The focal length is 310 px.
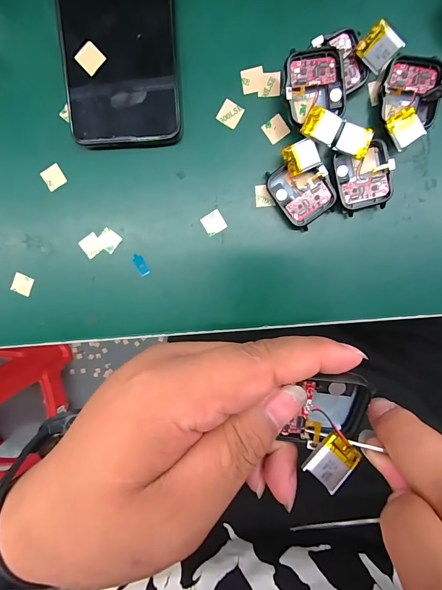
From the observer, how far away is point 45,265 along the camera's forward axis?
0.789 feet

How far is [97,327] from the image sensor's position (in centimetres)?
24.7

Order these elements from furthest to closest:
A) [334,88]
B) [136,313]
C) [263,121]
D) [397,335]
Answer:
[397,335], [136,313], [263,121], [334,88]

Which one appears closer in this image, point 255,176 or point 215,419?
point 215,419

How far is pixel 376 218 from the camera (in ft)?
0.733

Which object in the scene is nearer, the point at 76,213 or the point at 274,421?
the point at 274,421

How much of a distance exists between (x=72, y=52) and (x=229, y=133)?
0.383 feet

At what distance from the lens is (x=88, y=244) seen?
0.235m

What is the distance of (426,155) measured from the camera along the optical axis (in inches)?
8.45

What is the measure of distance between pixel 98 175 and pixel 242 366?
19.3cm

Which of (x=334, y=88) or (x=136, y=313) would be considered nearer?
(x=334, y=88)

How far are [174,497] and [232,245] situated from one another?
0.555 feet

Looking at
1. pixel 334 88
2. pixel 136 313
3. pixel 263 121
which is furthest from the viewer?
pixel 136 313

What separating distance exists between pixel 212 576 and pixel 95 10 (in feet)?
1.154

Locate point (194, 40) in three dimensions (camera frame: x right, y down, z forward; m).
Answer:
(-0.018, -0.176, 0.212)

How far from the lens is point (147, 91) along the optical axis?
208 mm

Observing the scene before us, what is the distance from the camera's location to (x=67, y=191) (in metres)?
0.232

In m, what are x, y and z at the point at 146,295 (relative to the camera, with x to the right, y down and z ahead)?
(-0.059, 0.000, 0.240)

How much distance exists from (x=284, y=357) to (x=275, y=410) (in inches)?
0.90

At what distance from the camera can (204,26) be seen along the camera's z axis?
0.688ft

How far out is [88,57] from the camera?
0.205m

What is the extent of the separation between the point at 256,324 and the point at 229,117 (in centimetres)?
15.3

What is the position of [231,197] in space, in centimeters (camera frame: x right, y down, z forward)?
(0.8, -7.2, 22.6)
